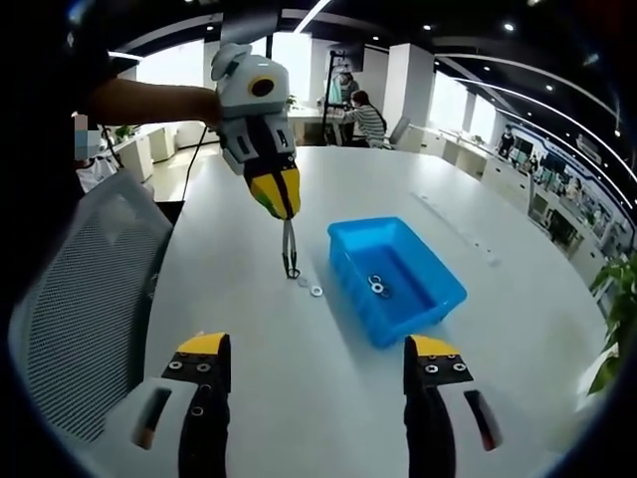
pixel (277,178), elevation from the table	0.130 metres
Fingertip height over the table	0.084 metres
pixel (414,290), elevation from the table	0.000 metres
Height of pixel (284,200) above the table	0.113 metres
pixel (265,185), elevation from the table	0.129 metres
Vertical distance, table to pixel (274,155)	0.149 metres
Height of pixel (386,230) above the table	0.033 metres
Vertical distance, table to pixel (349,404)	0.000 metres
